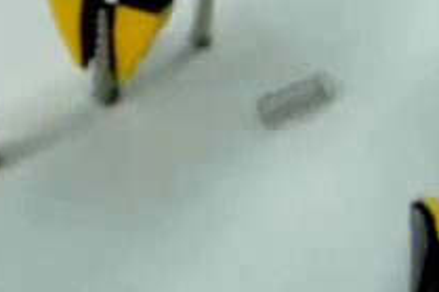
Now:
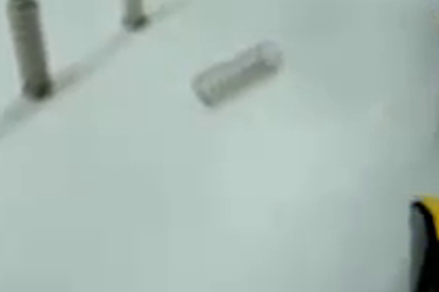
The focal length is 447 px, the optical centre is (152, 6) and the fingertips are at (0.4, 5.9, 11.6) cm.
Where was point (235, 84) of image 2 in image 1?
[295, 110]
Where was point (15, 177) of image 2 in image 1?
[84, 177]
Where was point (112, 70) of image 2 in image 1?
[179, 84]
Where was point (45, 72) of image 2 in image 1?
[115, 80]
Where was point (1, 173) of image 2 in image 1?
[69, 172]
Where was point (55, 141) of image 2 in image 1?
[121, 147]
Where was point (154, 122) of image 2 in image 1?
[219, 138]
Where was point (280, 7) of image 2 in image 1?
[342, 39]
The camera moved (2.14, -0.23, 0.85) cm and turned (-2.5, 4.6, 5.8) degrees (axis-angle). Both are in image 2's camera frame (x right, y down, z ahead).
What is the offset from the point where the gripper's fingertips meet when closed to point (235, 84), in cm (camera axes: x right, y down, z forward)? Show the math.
Match in image 1: (295, 110)
Lens distortion: too large to triangulate
Depth ≈ 23.4 cm
Right of the camera ≈ 4.5 cm
Down from the camera ≈ 4.2 cm
From the fingertips = (right, down, depth) - fingertips = (4.5, 4.2, 23.4) - (0.4, 5.9, 11.6) = (4.1, -1.7, 11.8) cm
Between the fingers? no
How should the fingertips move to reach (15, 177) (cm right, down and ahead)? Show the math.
Match in image 1: (84, 177)
Lens distortion: too large to triangulate
Depth ≈ 18.0 cm
Right of the camera ≈ -6.0 cm
Down from the camera ≈ 7.5 cm
From the fingertips = (right, down, depth) - fingertips = (-6.0, 7.5, 18.0) - (0.4, 5.9, 11.6) = (-6.4, 1.6, 6.4) cm
Between the fingers? no
